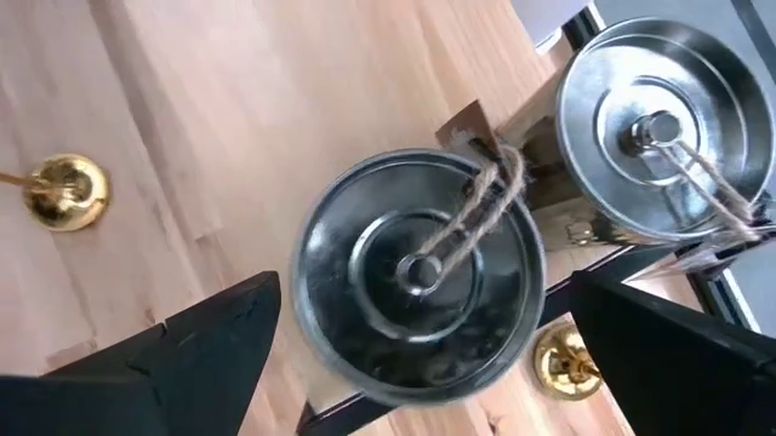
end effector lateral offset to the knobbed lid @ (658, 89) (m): right: 0.08
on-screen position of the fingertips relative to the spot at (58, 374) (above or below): above
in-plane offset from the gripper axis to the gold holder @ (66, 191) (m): left: 0.28 and down: 0.04
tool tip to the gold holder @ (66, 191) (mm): 357
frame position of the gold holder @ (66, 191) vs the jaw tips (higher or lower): higher
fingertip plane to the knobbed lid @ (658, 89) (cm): 4
